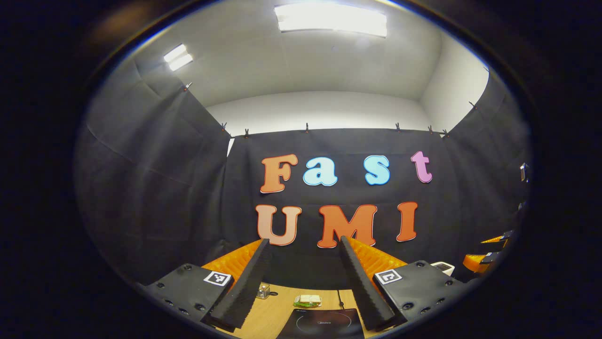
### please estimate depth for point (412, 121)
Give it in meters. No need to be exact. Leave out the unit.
1.78

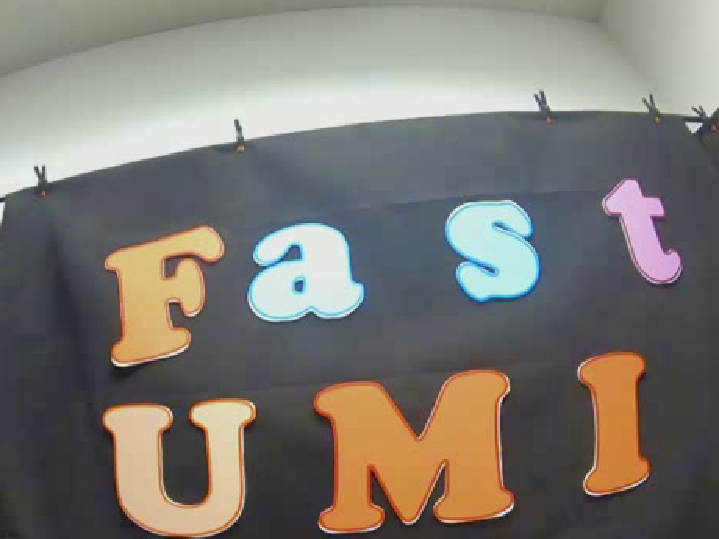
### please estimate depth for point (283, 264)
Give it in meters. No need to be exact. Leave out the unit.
0.92

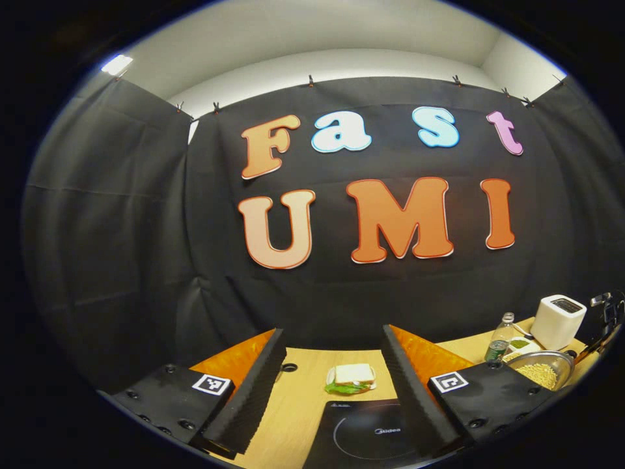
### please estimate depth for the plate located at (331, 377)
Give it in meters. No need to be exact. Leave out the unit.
0.44

